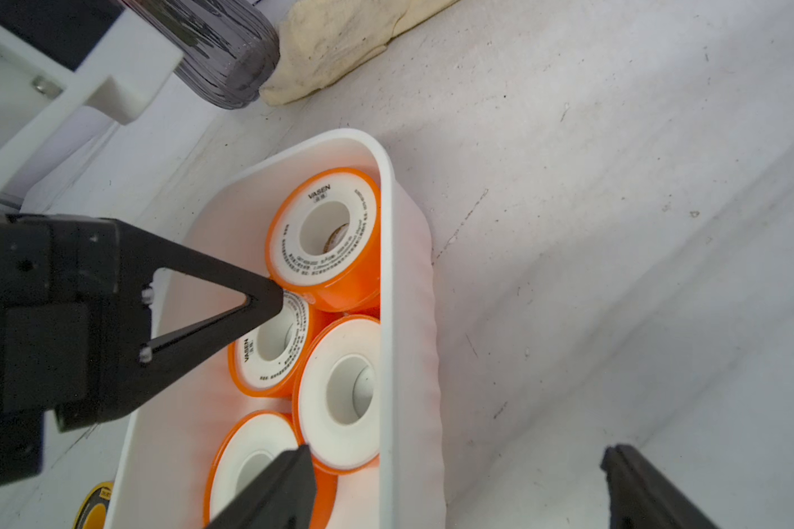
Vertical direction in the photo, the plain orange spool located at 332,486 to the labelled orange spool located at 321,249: up.
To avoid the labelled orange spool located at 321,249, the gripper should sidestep right.
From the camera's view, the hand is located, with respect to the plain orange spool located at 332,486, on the right.
